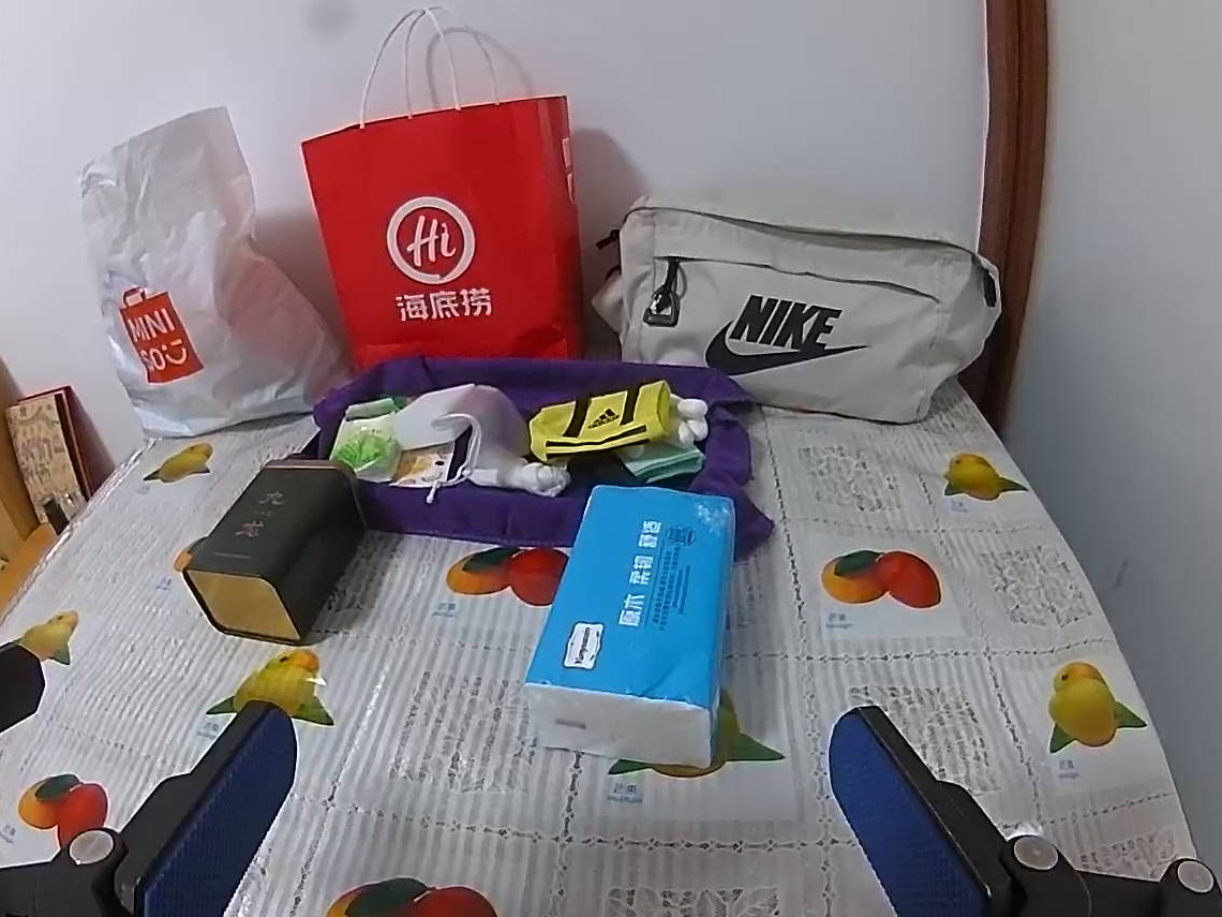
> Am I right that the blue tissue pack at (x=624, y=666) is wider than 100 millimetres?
no
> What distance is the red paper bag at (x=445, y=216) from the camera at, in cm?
53.7 centimetres
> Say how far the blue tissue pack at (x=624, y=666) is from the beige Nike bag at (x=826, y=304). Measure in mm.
387 millimetres
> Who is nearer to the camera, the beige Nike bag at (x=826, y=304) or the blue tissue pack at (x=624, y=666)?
the blue tissue pack
